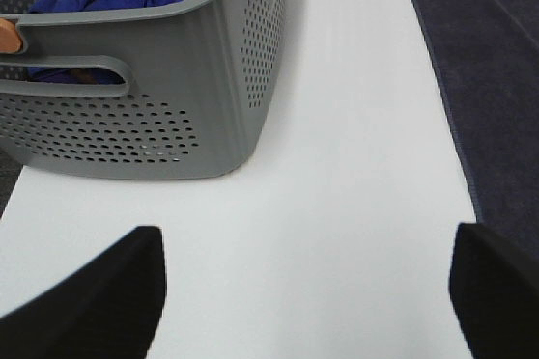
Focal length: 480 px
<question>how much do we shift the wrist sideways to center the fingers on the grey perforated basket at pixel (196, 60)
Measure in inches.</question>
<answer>left 2.8 inches</answer>
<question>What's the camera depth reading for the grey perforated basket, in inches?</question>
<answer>12.7 inches</answer>
